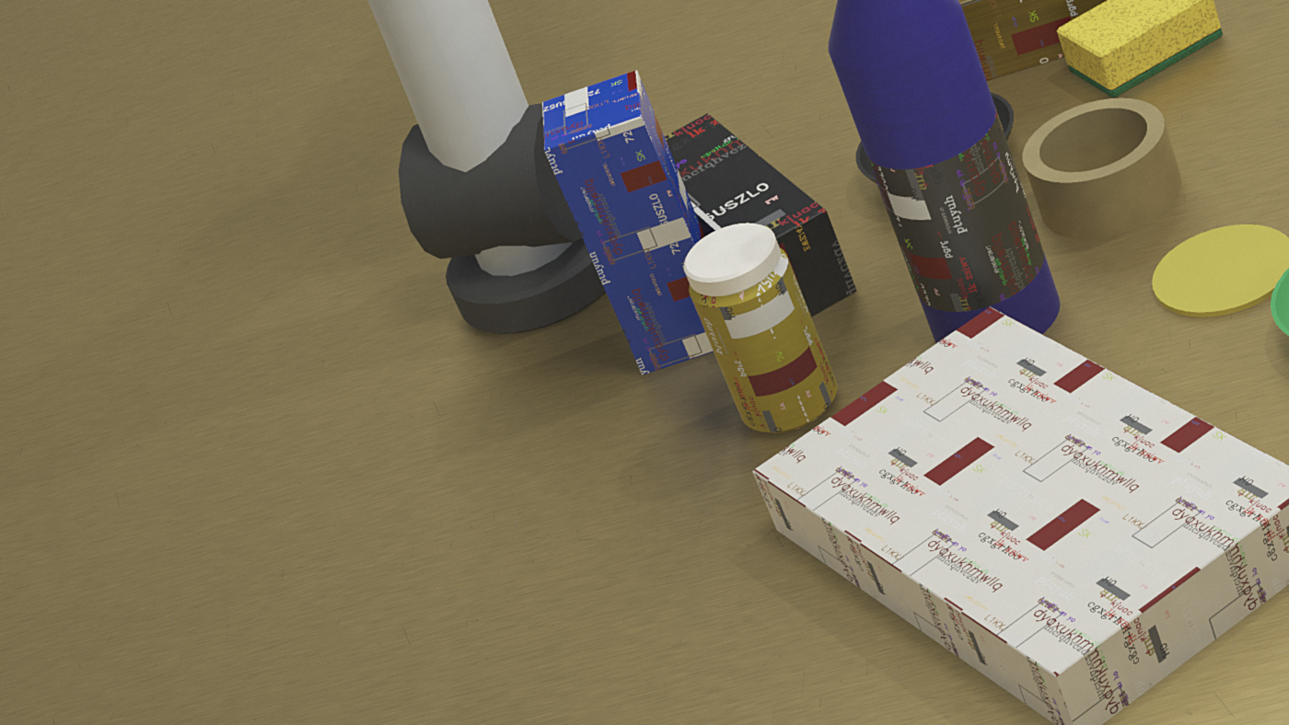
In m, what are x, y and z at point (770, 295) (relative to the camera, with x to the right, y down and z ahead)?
(0.081, -0.043, 1.953)

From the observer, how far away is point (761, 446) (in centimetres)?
201.1

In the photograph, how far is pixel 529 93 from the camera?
253.3 centimetres

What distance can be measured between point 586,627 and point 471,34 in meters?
0.463

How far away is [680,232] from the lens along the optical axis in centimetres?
206.6

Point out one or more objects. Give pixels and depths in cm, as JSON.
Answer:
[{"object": "sponge", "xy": [1135, 40], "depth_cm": 219.3}, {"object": "box", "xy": [630, 213], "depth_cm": 205.7}]

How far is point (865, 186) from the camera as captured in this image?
222.9 cm

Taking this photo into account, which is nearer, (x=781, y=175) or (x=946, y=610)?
(x=946, y=610)

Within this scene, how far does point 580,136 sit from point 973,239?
0.274 metres

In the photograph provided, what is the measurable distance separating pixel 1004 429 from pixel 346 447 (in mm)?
552

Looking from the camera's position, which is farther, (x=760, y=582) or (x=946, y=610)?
(x=760, y=582)

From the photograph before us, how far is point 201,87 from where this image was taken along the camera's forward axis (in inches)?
108.93

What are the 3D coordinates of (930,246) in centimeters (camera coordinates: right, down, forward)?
(18.4, -7.5, 195.8)

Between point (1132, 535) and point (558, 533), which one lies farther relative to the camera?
point (558, 533)

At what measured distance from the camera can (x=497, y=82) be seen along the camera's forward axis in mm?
2163

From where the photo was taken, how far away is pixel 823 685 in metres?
1.794

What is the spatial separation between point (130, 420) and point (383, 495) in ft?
0.981

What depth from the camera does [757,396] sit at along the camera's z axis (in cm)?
199.3
